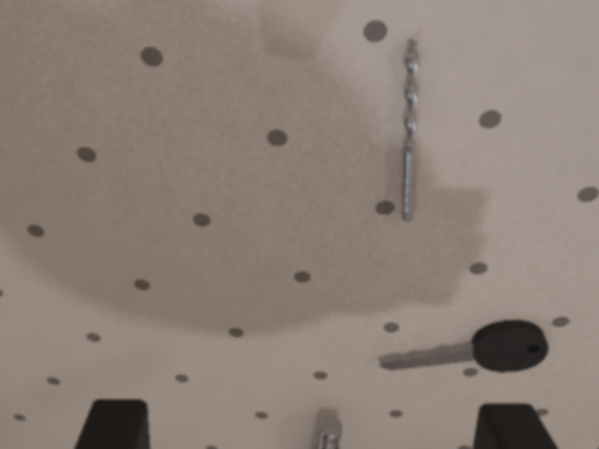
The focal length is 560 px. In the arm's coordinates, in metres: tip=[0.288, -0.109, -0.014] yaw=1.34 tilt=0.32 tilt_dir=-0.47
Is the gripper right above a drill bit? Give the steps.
Drill bit: pixel (410, 128)
Spot straight below the gripper: (316, 223)
Gap right in the picture ≈ 0.020 m
Gap up in the picture ≈ 0.034 m
Picture right, in the arm's axes = (cos(yaw), sin(yaw)) = (cos(1.34), sin(1.34)) = (0.229, 0.973)
Picture up, in the arm's axes = (-sin(yaw), cos(yaw)) = (-0.973, 0.229)
Move = gap right * picture right + gap up * picture up = 0.020 * (0.229, 0.973) + 0.034 * (-0.973, 0.229) = (-0.029, 0.027) m
New position = tip + move = (0.288, -0.109) + (-0.029, 0.027) = (0.259, -0.082) m
Length of the move = sqrt((-0.029)^2 + 0.027^2) = 0.040 m
Lined up (within 0.02 m)? 0.040 >= 0.02, so no
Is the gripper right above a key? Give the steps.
Key: pixel (485, 349)
Spot straight below the gripper: (316, 223)
Gap right in the picture ≈ 0.057 m
Gap up in the picture ≈ -0.046 m
Picture right, in the arm's axes = (cos(yaw), sin(yaw)) = (cos(1.34), sin(1.34)) = (0.229, 0.973)
Picture up, in the arm's axes = (-sin(yaw), cos(yaw)) = (-0.973, 0.229)
Move = gap right * picture right + gap up * picture up = 0.057 * (0.229, 0.973) + (-0.046) * (-0.973, 0.229) = (0.058, 0.045) m
New position = tip + move = (0.288, -0.109) + (0.058, 0.045) = (0.346, -0.064) m
Length of the move = sqrt(0.058^2 + 0.045^2) = 0.073 m
Lined up (within 0.02 m)? 0.073 >= 0.02, so no
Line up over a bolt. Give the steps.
Bolt: pixel (328, 440)
Spot straight below the gripper: (316, 223)
Gap right in the picture ≈ 0.011 m
Gap up in the picture ≈ -0.095 m
Picture right, in the arm's axes = (cos(yaw), sin(yaw)) = (cos(1.34), sin(1.34)) = (0.229, 0.973)
Picture up, in the arm's axes = (-sin(yaw), cos(yaw)) = (-0.973, 0.229)
Move = gap right * picture right + gap up * picture up = 0.011 * (0.229, 0.973) + (-0.095) * (-0.973, 0.229) = (0.095, -0.011) m
New position = tip + move = (0.288, -0.109) + (0.095, -0.011) = (0.383, -0.120) m
Length of the move = sqrt(0.095^2 + (-0.011)^2) = 0.096 m
Lined up to begin with (within 0.02 m)? 0.096 >= 0.02, so no
